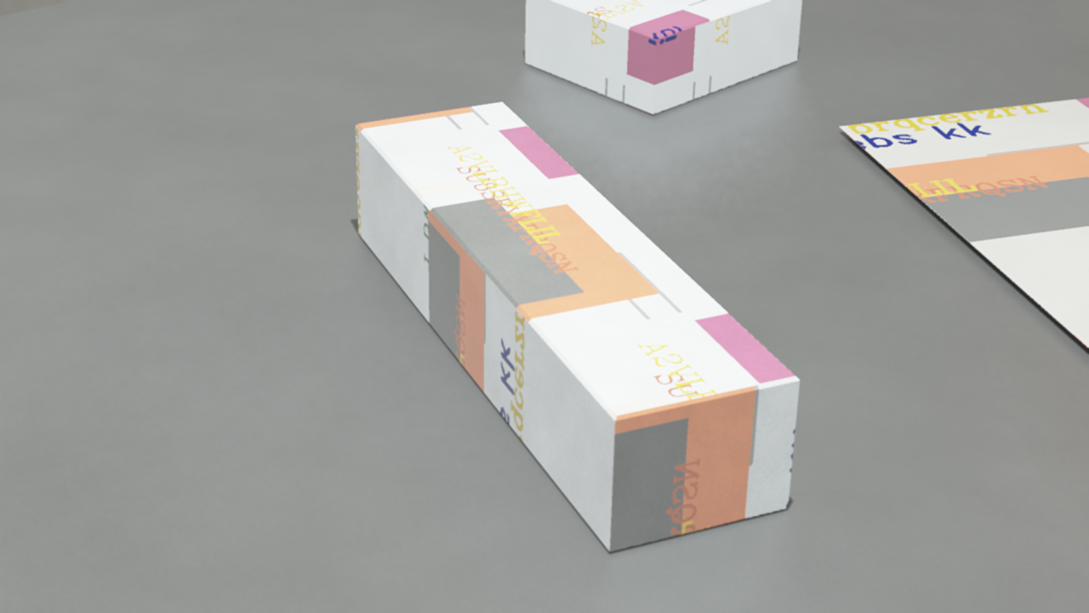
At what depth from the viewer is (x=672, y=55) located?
26.60 inches

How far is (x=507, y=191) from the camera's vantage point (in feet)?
1.760

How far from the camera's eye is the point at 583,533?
1.505 ft

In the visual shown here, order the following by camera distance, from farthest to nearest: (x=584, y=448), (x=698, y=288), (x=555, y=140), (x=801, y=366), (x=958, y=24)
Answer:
1. (x=958, y=24)
2. (x=555, y=140)
3. (x=801, y=366)
4. (x=698, y=288)
5. (x=584, y=448)

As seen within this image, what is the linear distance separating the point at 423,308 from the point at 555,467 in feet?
0.298

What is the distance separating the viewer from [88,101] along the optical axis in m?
0.682

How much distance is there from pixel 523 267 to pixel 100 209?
174 millimetres

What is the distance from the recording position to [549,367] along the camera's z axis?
1.528 ft

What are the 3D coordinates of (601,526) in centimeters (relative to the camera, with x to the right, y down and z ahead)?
(1.3, 5.1, 45.3)

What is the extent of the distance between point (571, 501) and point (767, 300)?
12.0 cm

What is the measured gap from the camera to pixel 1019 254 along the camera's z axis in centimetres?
58.6

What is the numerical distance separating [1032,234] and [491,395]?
19.1 centimetres

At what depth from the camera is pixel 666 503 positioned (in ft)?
1.482

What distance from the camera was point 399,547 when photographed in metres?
0.452

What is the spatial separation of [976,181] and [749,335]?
192 mm

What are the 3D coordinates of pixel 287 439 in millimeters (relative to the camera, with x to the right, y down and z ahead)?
(-65, 34, 492)

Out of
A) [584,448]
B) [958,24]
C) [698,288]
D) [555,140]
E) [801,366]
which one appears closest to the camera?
[584,448]

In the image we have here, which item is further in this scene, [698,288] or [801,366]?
[801,366]

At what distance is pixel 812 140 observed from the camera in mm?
664

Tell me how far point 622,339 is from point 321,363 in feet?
0.326

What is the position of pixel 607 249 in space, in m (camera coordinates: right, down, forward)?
(0.016, -0.015, 0.507)

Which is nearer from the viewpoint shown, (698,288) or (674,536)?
(674,536)
